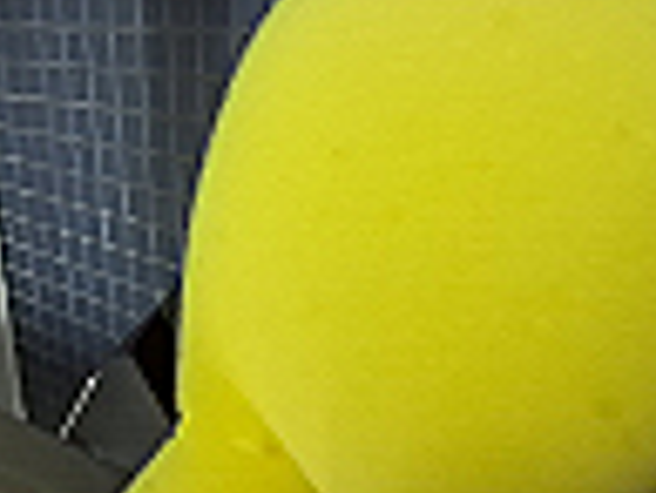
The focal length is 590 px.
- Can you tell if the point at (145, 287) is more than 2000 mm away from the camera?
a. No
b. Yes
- a
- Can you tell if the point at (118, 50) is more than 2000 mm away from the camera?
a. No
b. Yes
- a
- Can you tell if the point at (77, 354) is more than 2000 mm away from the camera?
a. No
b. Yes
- a
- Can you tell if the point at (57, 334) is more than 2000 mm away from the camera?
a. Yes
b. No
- b
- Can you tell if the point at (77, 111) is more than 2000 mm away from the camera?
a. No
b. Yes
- a
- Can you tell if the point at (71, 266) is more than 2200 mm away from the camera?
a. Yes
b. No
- b
